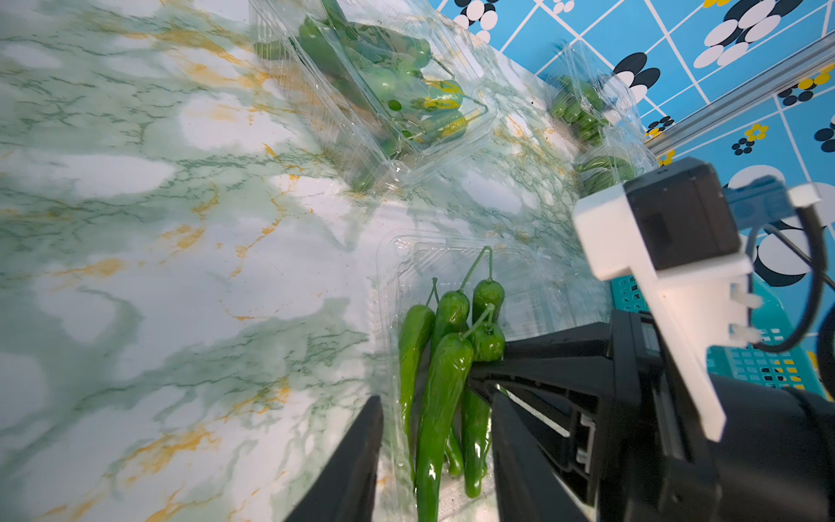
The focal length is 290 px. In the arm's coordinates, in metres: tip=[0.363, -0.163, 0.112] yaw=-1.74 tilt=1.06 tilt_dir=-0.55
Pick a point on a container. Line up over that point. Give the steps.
Container: pixel (372, 71)
Going straight down, the gripper lands at: (334, 408)
Error right in the image ≈ -0.023 m (measured in the arm's xy plane; from this camera angle, the point appears right of the landing spot)
Error up in the image ≈ 0.189 m
Image right, in the arm's axes = (cos(yaw), sin(yaw)) = (cos(-1.74), sin(-1.74)) = (-0.168, -0.986)
Image up, in the arm's axes = (-sin(yaw), cos(yaw)) = (0.986, -0.168)
Move = error right × image right + error up × image up = -0.023 × (-0.168, -0.986) + 0.189 × (0.986, -0.168) = (0.190, -0.009) m
Target = tip + move = (0.363, -0.163) + (0.190, -0.009) = (0.553, -0.172) m
Distance to move = √(0.190² + (-0.009)²) = 0.190 m
Lined up already (within 0.02 m)? 0.190 ≥ 0.02, so no
